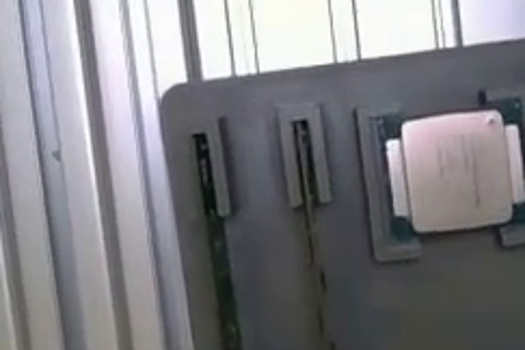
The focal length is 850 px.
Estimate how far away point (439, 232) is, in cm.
32.4
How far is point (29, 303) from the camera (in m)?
0.333
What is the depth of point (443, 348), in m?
0.327
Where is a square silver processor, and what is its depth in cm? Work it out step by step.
Pixel: (454, 163)
Edges: (392, 180), (521, 164)
Apparent size = sqrt((521 - 392)**2 + (180 - 164)**2) = 130 px
Actual size ~ 4.7 cm
Depth = focal length * actual size / apparent size = 850 * 4.7 / 130 = 30.7 cm
